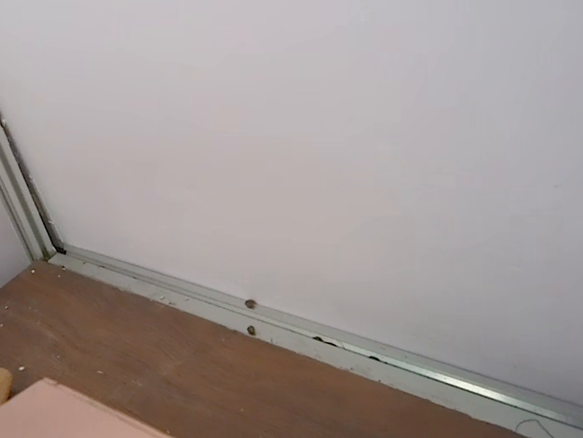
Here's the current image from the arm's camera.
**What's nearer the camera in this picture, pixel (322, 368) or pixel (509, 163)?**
pixel (509, 163)

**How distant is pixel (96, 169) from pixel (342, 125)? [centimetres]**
approximately 28.4 centimetres

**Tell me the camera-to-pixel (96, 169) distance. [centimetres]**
approximately 57.5 centimetres

